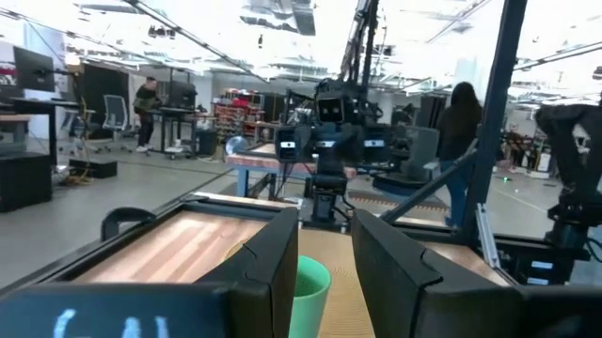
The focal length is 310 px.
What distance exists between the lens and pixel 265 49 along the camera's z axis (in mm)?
5420

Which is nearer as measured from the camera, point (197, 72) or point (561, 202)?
point (561, 202)

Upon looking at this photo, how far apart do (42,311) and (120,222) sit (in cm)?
77.5

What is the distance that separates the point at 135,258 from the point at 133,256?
1.2 cm

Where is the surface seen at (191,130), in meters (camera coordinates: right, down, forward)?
(-2.091, -0.780, 5.704)

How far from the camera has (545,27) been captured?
4.691 m

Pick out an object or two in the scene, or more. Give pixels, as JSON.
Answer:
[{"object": "cup", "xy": [308, 288]}]

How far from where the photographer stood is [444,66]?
502.6 centimetres

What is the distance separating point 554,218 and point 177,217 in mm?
1018

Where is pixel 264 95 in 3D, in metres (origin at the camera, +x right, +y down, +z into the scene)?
(-0.701, -1.421, 5.601)

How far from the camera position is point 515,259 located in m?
0.810

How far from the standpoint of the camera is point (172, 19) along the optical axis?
5352 mm

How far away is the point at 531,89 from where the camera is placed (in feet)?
16.626

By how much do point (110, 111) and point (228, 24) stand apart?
2552mm

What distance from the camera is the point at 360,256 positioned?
9.5cm

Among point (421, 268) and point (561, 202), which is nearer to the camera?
point (421, 268)

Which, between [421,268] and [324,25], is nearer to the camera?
[421,268]

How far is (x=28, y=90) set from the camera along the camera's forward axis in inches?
166.19
